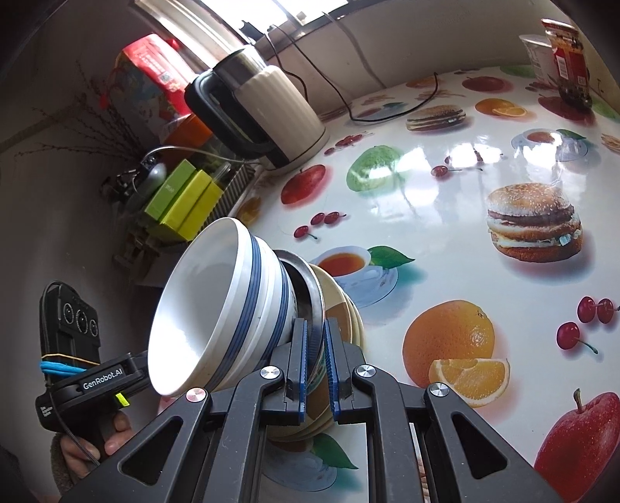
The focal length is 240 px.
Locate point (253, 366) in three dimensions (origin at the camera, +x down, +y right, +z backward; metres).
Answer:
(0.048, -0.026, -0.101)

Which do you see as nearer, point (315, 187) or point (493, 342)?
point (493, 342)

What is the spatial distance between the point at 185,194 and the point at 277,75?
0.299 meters

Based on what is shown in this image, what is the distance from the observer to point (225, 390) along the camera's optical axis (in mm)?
73

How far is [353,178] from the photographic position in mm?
282

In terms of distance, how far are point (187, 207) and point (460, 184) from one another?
476 millimetres

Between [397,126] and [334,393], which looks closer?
[334,393]

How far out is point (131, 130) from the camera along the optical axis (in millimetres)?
581

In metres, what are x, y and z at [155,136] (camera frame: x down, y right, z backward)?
(-0.365, -0.444, -0.505)

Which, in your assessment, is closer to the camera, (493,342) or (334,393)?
(334,393)

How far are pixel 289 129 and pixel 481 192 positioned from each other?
0.305 metres

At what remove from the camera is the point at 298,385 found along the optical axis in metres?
0.075

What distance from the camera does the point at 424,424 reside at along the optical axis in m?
0.060

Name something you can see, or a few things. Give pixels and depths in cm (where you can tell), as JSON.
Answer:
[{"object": "steel dish", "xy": [305, 278], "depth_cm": 14.6}, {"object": "cream electric kettle", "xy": [264, 112], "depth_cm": 31.8}, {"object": "white bowls", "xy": [216, 317]}, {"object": "red jar", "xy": [567, 57]}]

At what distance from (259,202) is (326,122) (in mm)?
240

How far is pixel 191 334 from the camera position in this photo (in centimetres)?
15.2

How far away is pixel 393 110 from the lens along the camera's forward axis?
333mm

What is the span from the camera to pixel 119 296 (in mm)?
773
